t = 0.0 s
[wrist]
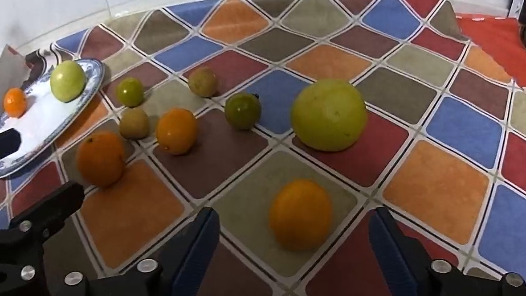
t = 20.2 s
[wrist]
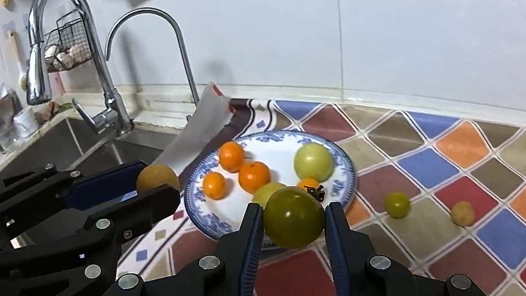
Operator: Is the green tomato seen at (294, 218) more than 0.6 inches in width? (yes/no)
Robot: Yes
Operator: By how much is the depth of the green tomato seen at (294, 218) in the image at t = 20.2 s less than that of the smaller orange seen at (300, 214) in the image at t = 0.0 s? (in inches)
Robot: 1
